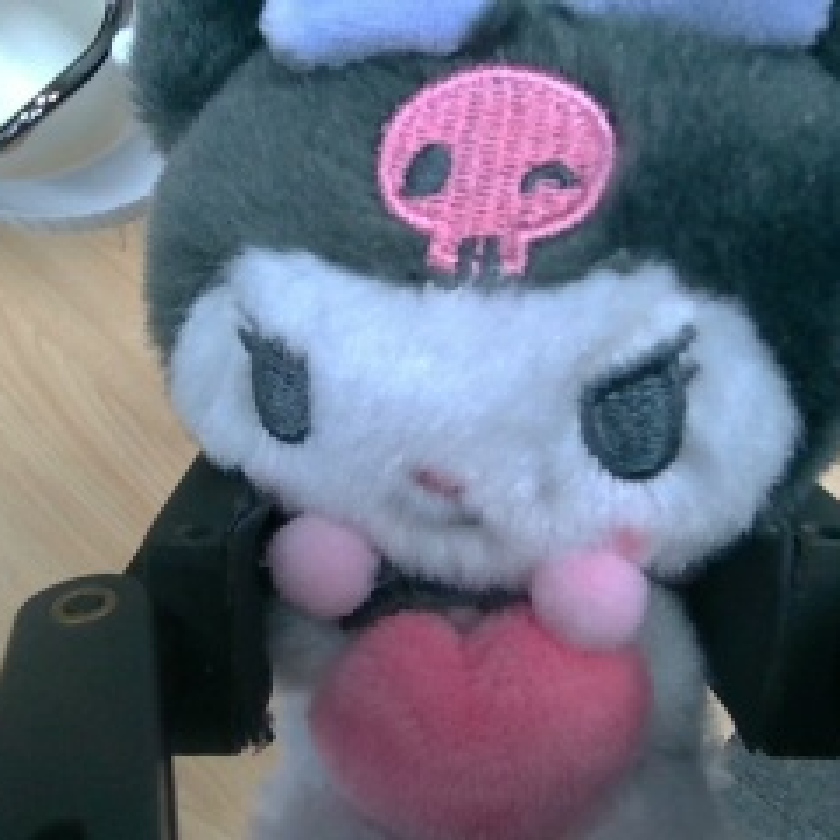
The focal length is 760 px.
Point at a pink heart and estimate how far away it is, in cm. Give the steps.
Pixel: (477, 726)
Opposite edges: (313, 724), (645, 724)
Apparent size = 645 - 313 = 332 px
Physical size ≈ 3.2 cm
Distance from the camera = focal length * physical size / apparent size = 760 * 3.2 / 332 = 7.3 cm
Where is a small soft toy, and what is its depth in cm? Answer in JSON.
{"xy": [530, 260], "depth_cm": 6.5}
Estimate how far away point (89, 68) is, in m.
0.238
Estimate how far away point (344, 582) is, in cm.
7.5
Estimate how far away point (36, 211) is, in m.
0.304
